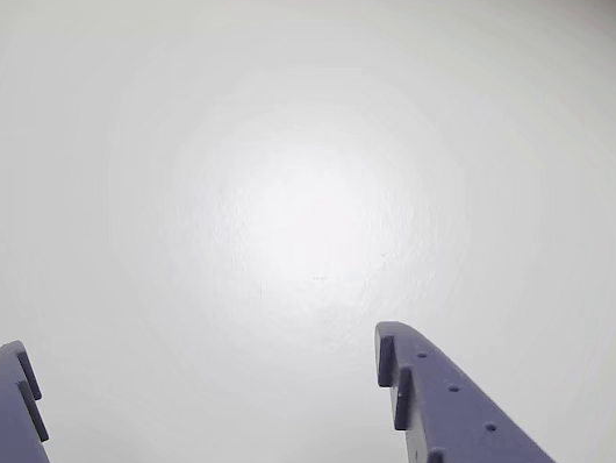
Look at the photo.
What is the depth value of the point at (582, 434) (cm)? Round it. Number only. -> 21
Depth to the point at (487, 323), please. Measure in cm. Round it. Number only. -> 23
i need the depth for the point at (528, 207)
Measure in cm. Round it. Number only. -> 24
